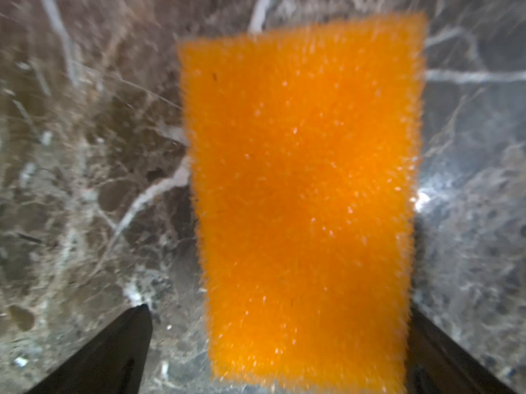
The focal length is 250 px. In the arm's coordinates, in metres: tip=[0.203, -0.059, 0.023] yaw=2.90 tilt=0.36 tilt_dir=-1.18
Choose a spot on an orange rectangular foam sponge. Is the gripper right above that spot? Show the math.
Orange rectangular foam sponge: at (301, 187)
Where the gripper would land: (266, 321)
Error right in the picture ≈ 0.012 m
Error up in the picture ≈ 0.050 m
Picture right, in the arm's axes = (cos(yaw), sin(yaw)) = (cos(2.90), sin(2.90)) = (-0.971, 0.239)
Picture up, in the arm's axes = (-sin(yaw), cos(yaw)) = (-0.239, -0.971)
Move = error right × picture right + error up × picture up = 0.012 × (-0.971, 0.239) + 0.050 × (-0.239, -0.971) = (-0.024, -0.046) m
Target = tip + move = (0.203, -0.059) + (-0.024, -0.046) = (0.179, -0.105) m
Length of the move = √((-0.024)² + (-0.046)²) = 0.052 m
Lined up (within 0.02 m)? 0.052 ≥ 0.02, so no
